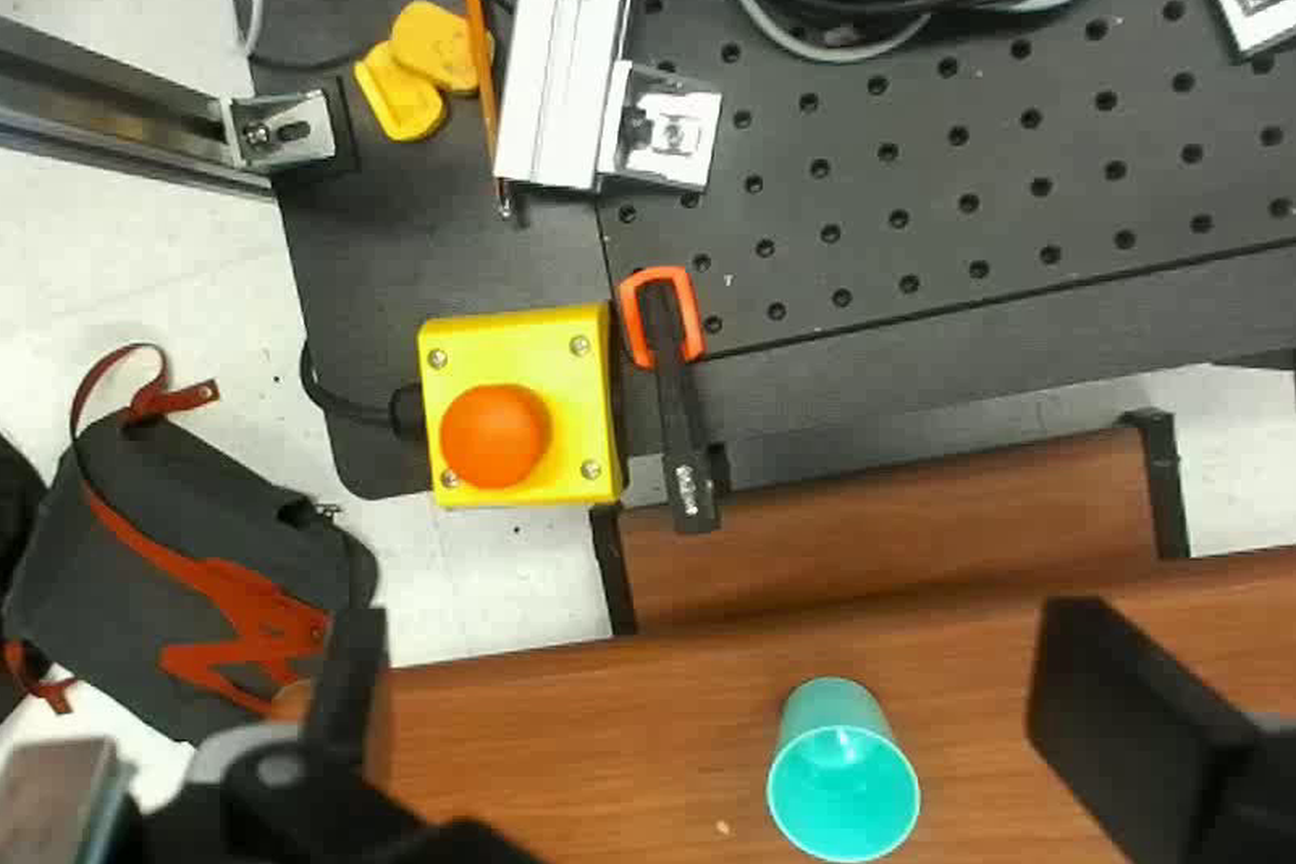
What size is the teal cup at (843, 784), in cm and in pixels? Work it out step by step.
Physical size ≈ 6.9 cm
Opposite edges: (843, 679), (843, 863)
Size in the image = 863 - 679 = 184 px
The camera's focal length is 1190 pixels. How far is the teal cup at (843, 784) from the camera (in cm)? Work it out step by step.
Distance = focal length · physical size / size in the image = 1190 · 6.9 / 184 = 44.6 cm
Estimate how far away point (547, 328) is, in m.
0.454
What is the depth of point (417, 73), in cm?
48.3
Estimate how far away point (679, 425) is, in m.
0.473
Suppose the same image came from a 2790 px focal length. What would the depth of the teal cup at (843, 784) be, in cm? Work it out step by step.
Distance = focal length · physical size / size in the image = 2790 · 6.9 / 184 = 104.6 cm
